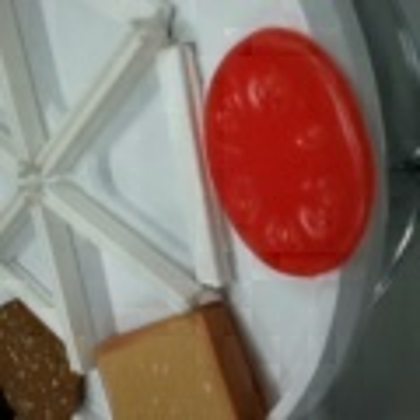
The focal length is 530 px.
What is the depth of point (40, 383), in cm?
28.6
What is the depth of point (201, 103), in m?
0.172
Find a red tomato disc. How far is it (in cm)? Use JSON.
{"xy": [292, 159], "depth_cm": 14.1}
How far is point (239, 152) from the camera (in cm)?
15.9
